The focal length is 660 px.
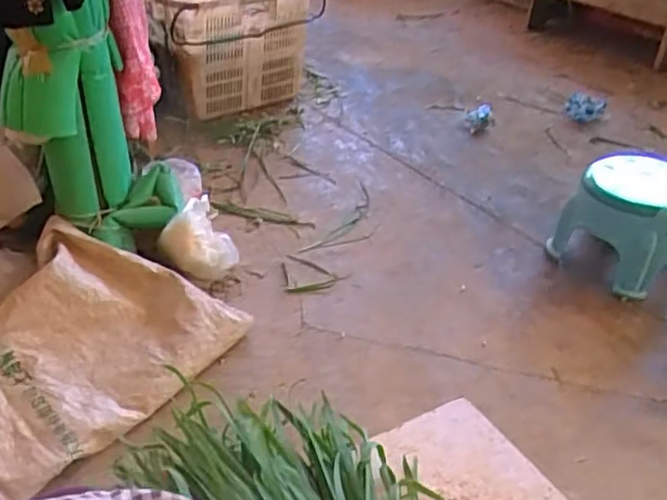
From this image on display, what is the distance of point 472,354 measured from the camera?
126.9 centimetres

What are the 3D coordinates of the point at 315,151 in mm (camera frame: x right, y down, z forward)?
(-54, -294, 1982)

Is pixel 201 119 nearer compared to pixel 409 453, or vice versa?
pixel 409 453

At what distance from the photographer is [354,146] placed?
2045mm

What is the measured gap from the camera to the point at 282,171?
1.82 metres

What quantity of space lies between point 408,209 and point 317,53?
136.6cm

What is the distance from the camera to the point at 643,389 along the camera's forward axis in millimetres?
1209

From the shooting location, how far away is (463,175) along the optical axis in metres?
1.96

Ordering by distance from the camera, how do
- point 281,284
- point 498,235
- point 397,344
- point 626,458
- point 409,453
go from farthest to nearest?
point 498,235 > point 281,284 > point 397,344 > point 626,458 > point 409,453

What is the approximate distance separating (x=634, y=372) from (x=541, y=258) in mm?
375

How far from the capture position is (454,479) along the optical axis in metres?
0.63

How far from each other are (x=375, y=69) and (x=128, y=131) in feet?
4.62

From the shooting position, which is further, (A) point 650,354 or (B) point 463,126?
(B) point 463,126

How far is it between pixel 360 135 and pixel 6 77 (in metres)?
1.23

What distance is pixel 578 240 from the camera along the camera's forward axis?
1.51 meters

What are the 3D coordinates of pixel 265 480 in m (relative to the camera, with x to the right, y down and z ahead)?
(-0.057, 0.194, 0.554)

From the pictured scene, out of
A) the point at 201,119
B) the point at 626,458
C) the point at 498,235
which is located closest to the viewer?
the point at 626,458

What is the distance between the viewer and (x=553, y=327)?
1.33 m

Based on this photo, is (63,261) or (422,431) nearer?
(422,431)

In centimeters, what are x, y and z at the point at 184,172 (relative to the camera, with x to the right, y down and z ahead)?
(-34.7, -18.1, 152.7)

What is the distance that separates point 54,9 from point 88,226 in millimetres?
431

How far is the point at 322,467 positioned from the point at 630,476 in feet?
2.18

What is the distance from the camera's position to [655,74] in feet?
8.66
